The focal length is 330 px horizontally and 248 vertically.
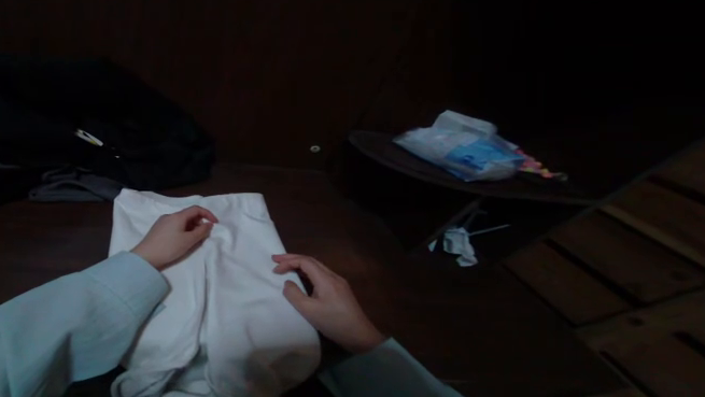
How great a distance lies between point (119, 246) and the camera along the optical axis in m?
0.342

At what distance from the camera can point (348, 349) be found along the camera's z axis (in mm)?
353

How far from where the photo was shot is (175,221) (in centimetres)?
35.1

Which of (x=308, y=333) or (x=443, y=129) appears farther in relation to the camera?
(x=443, y=129)

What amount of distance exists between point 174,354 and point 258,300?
0.111m

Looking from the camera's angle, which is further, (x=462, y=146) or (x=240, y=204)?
(x=462, y=146)

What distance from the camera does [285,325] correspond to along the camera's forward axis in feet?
1.163

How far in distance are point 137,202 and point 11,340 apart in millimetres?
257

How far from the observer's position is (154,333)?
0.278 m

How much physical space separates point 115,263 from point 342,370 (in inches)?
10.11

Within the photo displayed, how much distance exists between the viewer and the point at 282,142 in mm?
643

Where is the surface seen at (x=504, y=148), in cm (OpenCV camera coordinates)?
(18.9, -9.6, 61.3)

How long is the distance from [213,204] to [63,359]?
0.974ft

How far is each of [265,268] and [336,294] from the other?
0.291 ft

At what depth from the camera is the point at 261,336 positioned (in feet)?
1.078

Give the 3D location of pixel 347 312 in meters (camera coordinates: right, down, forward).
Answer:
(-0.008, 0.146, 0.366)

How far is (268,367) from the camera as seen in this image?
0.322 metres

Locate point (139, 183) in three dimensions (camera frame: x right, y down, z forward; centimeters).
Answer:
(-31.1, -2.8, 44.6)

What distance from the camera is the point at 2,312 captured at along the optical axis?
18.9cm

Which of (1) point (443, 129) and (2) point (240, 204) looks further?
(1) point (443, 129)

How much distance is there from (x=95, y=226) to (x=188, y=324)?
25.6 centimetres

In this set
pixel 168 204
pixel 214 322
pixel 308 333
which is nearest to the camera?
pixel 214 322

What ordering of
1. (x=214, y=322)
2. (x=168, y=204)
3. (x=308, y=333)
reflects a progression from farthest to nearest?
(x=168, y=204), (x=308, y=333), (x=214, y=322)
